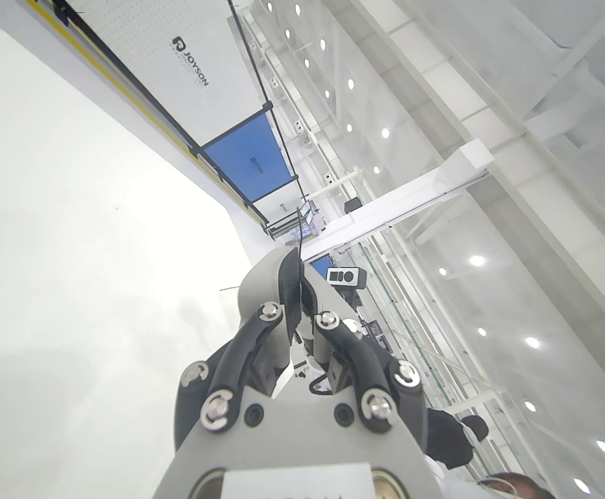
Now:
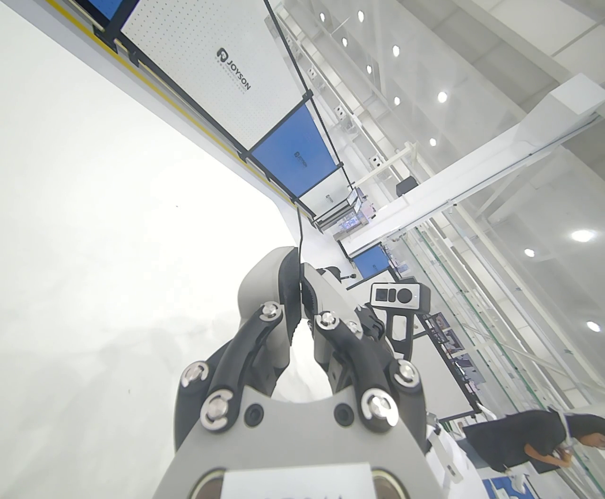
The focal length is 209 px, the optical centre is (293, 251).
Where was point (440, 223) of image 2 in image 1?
[379, 241]
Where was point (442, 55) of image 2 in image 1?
[386, 97]
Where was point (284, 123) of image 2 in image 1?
[243, 127]
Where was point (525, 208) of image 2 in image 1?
[440, 234]
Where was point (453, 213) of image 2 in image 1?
[388, 233]
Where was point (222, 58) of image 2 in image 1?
[178, 47]
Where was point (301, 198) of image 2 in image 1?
[255, 204]
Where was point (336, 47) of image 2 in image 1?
[298, 65]
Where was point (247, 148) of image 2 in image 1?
[200, 144]
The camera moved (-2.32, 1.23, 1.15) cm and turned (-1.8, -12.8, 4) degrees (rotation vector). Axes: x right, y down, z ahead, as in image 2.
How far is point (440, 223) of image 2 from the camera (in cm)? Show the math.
Same point in image 1: (379, 241)
Lens distortion: small
Corrected for the turn = (379, 241) rotated by (1.8, 12.8, -4) degrees = (439, 224)
Shift in x = 439 - 440 = -1 px, too small to triangulate
Depth ~ 418.7 cm
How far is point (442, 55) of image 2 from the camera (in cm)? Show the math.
Same point in image 1: (386, 97)
Lens distortion: small
Corrected for the turn = (386, 97) rotated by (1.8, 12.8, -4) degrees = (439, 56)
Shift in x = 439 - 442 = -3 px, too small to triangulate
Depth ~ 275.6 cm
